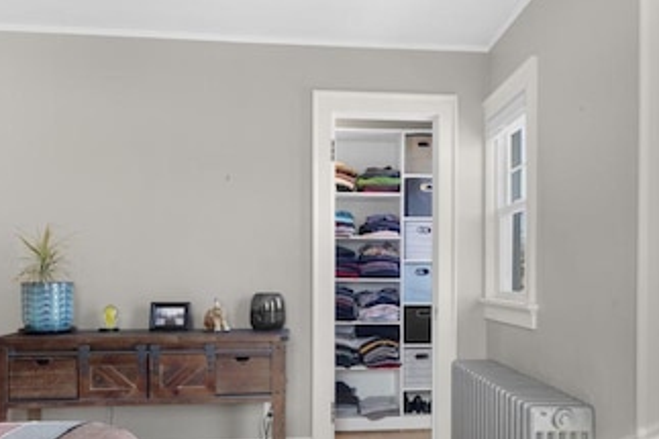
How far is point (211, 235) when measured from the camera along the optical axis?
340 cm

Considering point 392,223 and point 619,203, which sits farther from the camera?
point 392,223

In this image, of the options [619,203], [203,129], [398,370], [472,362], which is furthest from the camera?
[398,370]

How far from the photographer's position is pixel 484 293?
10.9 feet

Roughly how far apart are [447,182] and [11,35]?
249 cm

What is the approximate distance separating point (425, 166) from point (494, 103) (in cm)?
107

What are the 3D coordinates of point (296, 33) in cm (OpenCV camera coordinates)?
(-16, -100, 345)

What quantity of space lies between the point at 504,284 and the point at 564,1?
143cm

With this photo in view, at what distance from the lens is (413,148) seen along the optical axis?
4307 millimetres

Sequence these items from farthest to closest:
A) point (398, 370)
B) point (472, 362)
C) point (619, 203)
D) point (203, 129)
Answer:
point (398, 370), point (203, 129), point (472, 362), point (619, 203)

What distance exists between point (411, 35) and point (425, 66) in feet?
0.68

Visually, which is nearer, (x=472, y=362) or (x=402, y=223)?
(x=472, y=362)

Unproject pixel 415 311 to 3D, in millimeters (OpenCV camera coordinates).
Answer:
(626, 670, 4193)

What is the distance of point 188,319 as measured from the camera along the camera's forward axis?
329 centimetres

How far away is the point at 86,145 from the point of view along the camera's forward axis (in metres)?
3.43

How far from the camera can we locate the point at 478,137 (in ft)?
11.4

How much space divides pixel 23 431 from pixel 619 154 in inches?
78.7

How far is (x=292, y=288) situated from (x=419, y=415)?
4.91ft

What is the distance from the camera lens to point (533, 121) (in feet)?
8.84

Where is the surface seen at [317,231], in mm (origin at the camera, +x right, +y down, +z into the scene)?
(-59, 82, 3369)

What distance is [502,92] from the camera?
10.4 ft

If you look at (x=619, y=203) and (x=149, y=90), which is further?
(x=149, y=90)

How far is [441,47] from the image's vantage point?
3.53 meters
